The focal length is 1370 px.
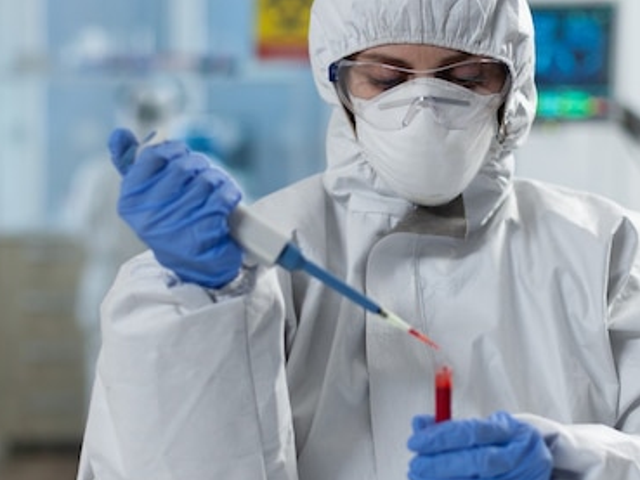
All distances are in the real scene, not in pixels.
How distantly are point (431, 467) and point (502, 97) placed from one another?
461 mm

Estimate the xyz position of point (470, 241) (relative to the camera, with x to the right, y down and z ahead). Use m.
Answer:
(0.15, 0.00, 1.37)

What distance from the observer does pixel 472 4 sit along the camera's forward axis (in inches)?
51.3

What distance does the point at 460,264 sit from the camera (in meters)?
1.36

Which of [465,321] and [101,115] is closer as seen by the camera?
[465,321]

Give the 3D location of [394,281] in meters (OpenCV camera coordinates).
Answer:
(0.07, 0.04, 1.35)

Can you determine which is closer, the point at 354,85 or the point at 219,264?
the point at 219,264

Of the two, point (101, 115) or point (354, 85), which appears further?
point (101, 115)

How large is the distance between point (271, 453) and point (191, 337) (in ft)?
0.44

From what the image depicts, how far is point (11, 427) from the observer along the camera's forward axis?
5.42 metres

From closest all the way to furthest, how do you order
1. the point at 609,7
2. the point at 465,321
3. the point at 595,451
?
the point at 595,451 < the point at 465,321 < the point at 609,7

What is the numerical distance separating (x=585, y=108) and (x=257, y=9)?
54.9 inches

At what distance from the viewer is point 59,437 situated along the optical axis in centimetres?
546

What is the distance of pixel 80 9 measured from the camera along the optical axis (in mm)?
5557

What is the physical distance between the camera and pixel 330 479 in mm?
1308

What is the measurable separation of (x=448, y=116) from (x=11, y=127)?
4.49 m

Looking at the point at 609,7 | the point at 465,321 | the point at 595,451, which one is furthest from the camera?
the point at 609,7

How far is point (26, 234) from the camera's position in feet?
17.9

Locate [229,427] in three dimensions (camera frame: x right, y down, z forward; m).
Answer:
(-0.08, 0.16, 1.18)

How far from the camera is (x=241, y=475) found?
3.89ft

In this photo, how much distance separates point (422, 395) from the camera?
1315 millimetres

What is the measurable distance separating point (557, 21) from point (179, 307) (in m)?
3.85

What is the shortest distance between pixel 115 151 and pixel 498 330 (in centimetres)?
42
